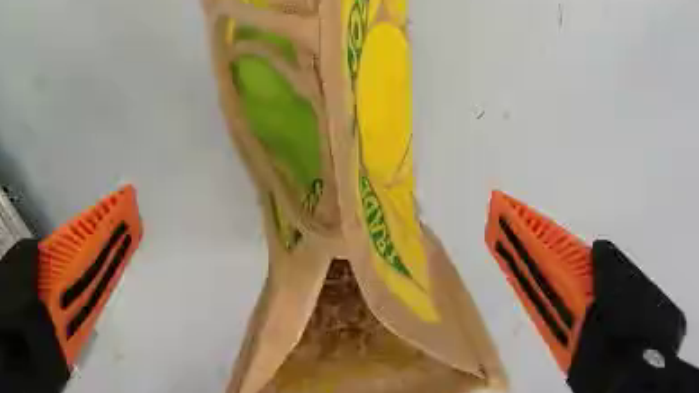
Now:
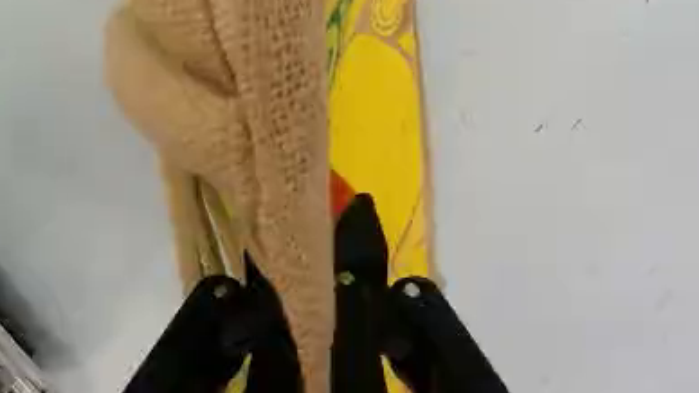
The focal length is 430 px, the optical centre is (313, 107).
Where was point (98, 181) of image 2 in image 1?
[133, 133]
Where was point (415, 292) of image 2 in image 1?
on the gripper
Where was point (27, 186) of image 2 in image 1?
[74, 133]
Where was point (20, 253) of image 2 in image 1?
[59, 190]
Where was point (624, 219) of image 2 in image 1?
[540, 190]
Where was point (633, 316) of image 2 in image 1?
hidden
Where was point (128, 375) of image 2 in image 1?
[136, 303]
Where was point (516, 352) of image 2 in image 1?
hidden
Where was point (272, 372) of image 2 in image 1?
on the gripper
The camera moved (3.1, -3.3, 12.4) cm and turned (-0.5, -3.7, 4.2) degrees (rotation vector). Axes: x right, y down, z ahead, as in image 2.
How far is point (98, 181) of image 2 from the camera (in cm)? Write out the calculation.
Match in image 1: (133, 133)
Lens distortion: small
With the camera's turn undone = (133, 133) rotated by (0.5, 3.7, -4.2) degrees = (167, 140)
Shift in x = 167 - 98 = 69 px
Pixels from centre = 167 - 313 = -146 px
Depth = (focal length * move right - pixels from centre * move ahead) / shift = (430 * 3.1 - (-146) * 12.4) / 69 = (1333 - (-1810.4)) / 69 = 3143.4 / 69 = 45.6 cm
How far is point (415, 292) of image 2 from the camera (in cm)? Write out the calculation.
Match in image 1: it moves with the camera, so can't triangulate
Estimated depth ~ 12.3 cm
